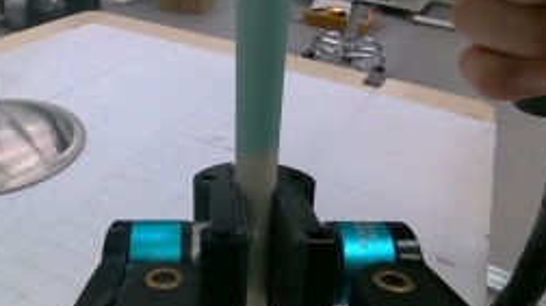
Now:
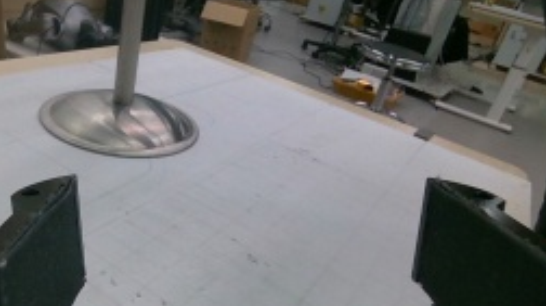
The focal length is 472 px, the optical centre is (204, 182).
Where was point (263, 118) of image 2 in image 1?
[173, 101]
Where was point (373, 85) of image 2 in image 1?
[345, 11]
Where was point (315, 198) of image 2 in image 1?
hidden
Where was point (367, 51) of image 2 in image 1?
out of view
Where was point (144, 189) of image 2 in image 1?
out of view
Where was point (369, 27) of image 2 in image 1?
out of view
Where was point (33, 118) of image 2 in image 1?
out of view
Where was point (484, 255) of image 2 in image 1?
on the gripper
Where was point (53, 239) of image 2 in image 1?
on the gripper
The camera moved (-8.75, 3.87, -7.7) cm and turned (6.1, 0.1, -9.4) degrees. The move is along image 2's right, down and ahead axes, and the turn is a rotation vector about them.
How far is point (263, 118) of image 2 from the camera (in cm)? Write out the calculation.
In image 1: (173, 101)
Lens distortion: small
Without the rotation = (173, 101) rotated by (-6.1, -0.1, 9.4) degrees = (182, 148)
Parallax in x = 182 − 263 = -81 px
Pixels from centre = 182 − 204 = -22 px
Depth = (focal length × move right − pixels from centre × move ahead) ÷ parallax = (472 × (-8.75) − (-22) × (-7.7)) ÷ (-81) = (-4130 − 169.4) ÷ (-81) = -4299.4 ÷ (-81) = 53.1 cm
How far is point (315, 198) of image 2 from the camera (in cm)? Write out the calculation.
In image 1: hidden, so can't triangulate
Estimated depth ≈ 39.2 cm
